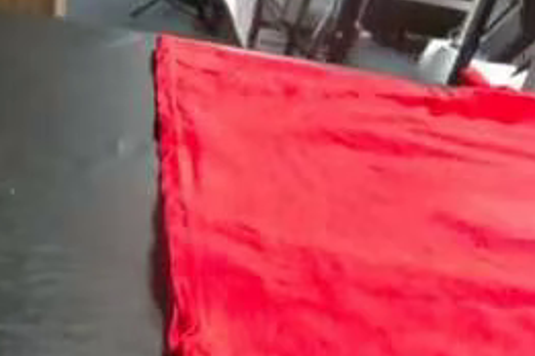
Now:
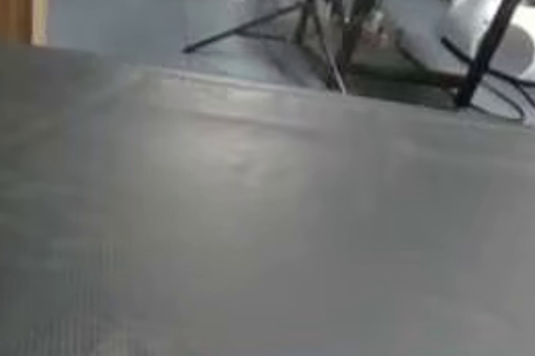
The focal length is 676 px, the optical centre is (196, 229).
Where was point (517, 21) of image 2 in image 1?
[476, 74]
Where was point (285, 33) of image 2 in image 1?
hidden
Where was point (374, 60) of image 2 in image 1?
hidden
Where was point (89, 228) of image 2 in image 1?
[110, 100]
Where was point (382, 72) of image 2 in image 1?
hidden
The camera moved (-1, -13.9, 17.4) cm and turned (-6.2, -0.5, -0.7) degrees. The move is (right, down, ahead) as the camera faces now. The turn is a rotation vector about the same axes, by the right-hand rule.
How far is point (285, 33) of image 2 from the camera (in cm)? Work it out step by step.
Match in image 1: hidden, so can't triangulate
Depth ≈ 248.7 cm
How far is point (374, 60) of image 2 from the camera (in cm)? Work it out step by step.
Match in image 1: hidden, so can't triangulate
Depth ≈ 248.7 cm
